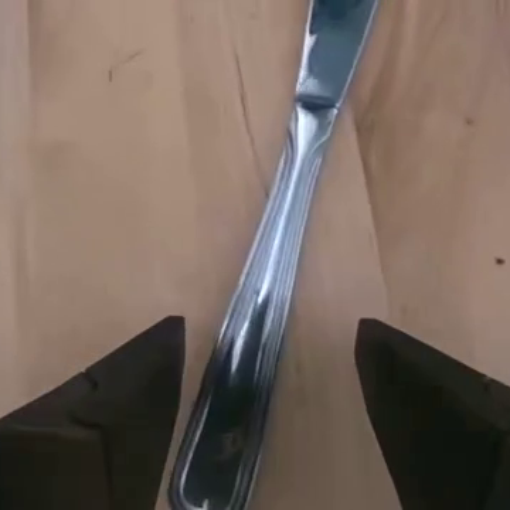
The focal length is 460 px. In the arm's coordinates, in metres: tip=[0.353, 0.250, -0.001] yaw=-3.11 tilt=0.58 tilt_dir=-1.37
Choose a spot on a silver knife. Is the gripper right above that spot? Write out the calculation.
Silver knife: at (275, 240)
Spot straight below the gripper: (280, 337)
Error right in the image ≈ -0.001 m
Error up in the image ≈ 0.026 m
Image right, in the arm's axes = (cos(yaw), sin(yaw)) = (cos(-3.11), sin(-3.11)) = (-1.000, -0.032)
Image up, in the arm's axes = (-sin(yaw), cos(yaw)) = (0.032, -1.000)
Move = error right · image right + error up · image up = -0.001 · (-1.000, -0.032) + 0.026 · (0.032, -1.000) = (0.002, -0.026) m
Goal = tip + move = (0.353, 0.250) + (0.002, -0.026) = (0.355, 0.224) m
Length of the move = √(0.002² + (-0.026)²) = 0.026 m
Lined up (within 0.02 m)? 0.026 ≥ 0.02, so no
